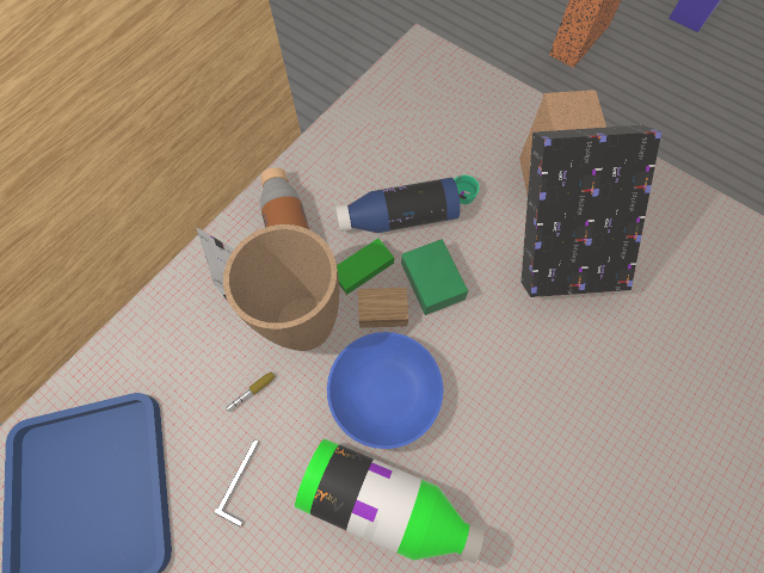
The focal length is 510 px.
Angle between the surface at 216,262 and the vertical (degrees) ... 17
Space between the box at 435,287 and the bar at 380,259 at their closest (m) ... 0.008
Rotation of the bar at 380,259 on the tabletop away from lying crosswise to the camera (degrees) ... 36
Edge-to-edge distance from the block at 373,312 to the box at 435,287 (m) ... 0.010
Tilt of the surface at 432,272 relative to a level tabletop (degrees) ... 0
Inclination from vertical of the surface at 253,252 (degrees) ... 2
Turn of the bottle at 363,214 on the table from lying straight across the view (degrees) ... 11
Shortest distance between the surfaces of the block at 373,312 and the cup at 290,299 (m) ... 0.023
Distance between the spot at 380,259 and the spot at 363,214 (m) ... 0.053
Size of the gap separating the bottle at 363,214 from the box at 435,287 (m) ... 0.026
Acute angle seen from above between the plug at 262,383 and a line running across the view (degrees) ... 39
